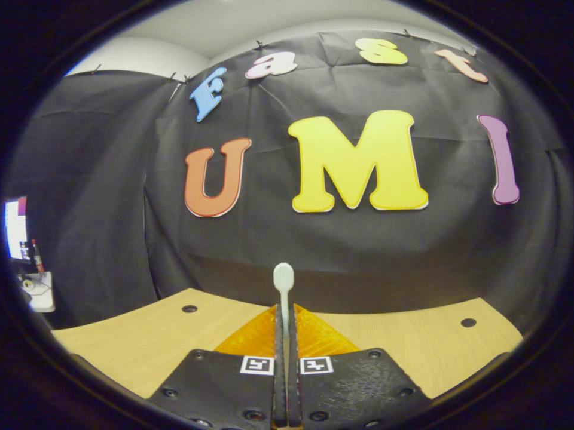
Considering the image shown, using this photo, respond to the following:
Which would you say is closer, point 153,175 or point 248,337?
point 248,337

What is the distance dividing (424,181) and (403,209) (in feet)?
0.33

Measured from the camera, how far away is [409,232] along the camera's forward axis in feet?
1.30

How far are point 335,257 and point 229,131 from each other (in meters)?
0.61

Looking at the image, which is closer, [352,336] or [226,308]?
[352,336]

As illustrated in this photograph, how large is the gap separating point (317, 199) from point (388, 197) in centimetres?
18.1

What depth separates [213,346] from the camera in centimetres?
35.2

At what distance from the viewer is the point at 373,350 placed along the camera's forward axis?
0.200 ft

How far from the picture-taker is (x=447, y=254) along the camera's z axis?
1.159 ft

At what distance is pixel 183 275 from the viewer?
0.71m

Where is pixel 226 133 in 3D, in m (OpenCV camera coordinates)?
(-0.228, -0.350, 0.642)

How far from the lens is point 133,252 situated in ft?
2.34

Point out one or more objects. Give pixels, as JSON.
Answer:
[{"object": "pale wall", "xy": [142, 57]}]

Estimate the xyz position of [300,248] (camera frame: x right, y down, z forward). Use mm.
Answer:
(36, 101, 501)

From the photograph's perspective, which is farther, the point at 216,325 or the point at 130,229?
the point at 130,229

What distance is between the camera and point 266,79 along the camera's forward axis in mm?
579

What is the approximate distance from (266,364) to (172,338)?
1.857ft

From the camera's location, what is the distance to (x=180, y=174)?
2.382ft
